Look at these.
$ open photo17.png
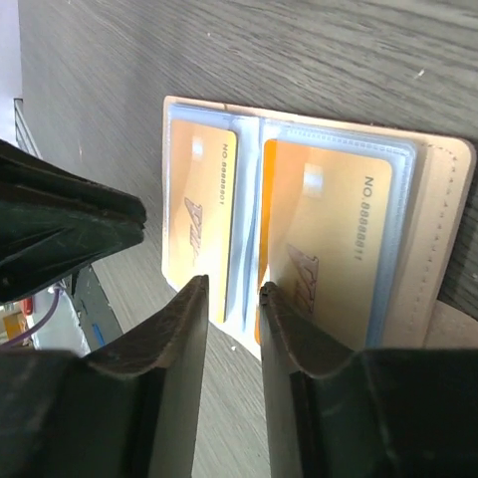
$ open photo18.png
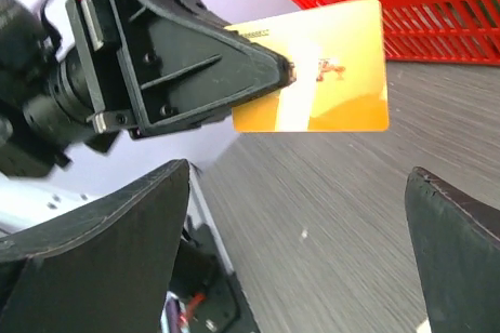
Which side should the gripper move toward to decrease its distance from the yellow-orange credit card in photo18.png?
right
